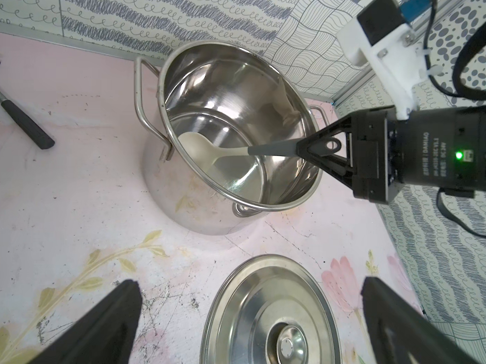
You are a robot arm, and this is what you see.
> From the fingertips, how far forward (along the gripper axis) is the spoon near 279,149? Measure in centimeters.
Around 19.7 cm.
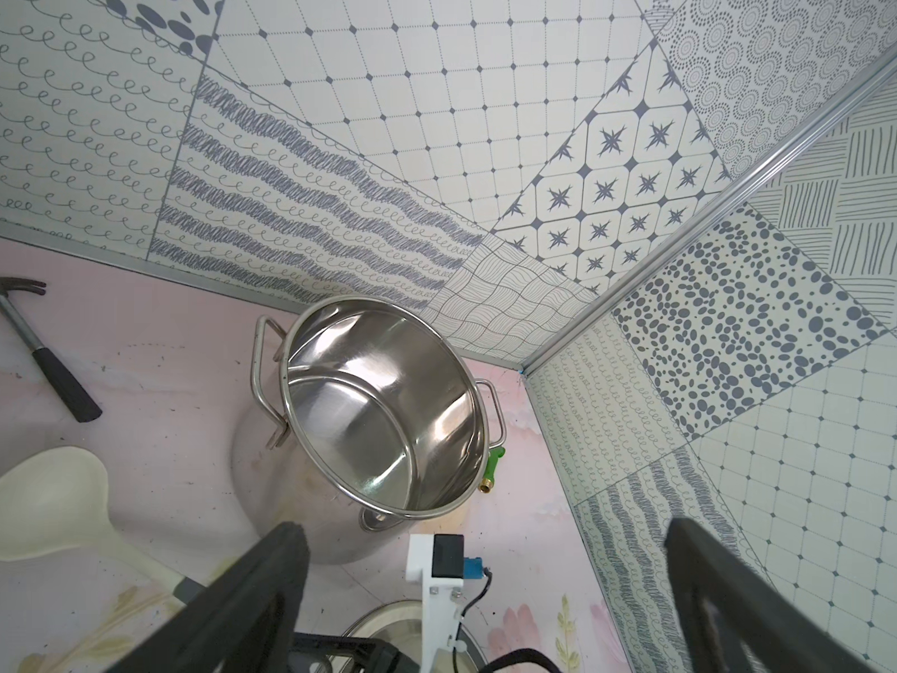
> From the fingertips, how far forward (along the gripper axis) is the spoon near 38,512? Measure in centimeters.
Around 13.5 cm.
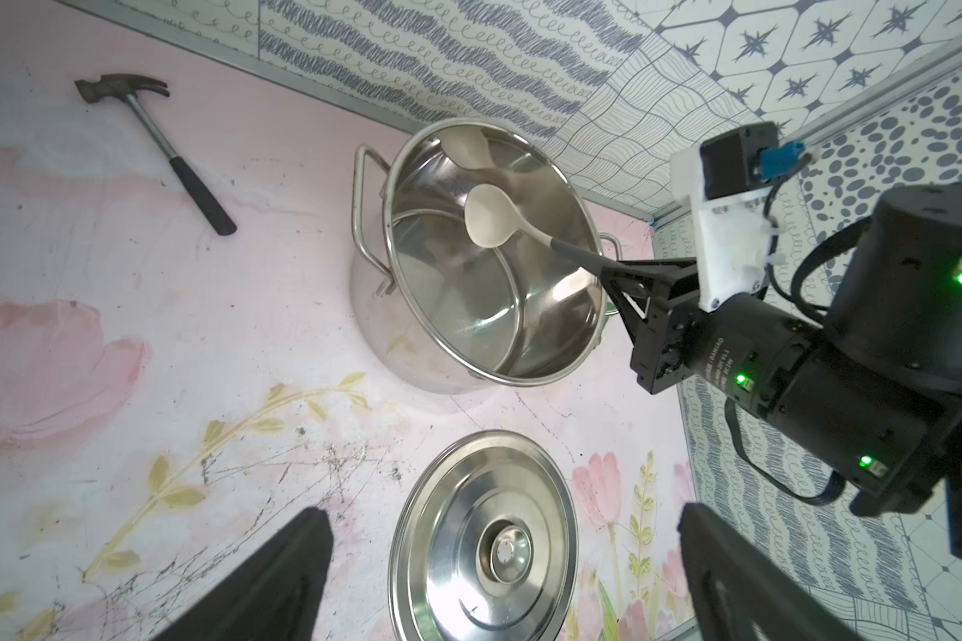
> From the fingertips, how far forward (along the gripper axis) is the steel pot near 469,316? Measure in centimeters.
Around 39.7 cm.
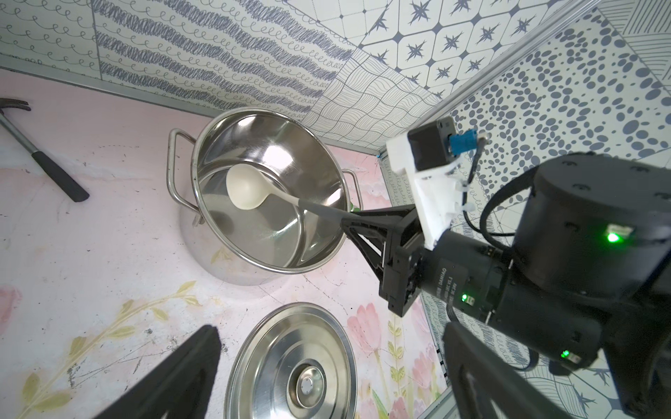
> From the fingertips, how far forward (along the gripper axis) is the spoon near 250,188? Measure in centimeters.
Around 31.7 cm.
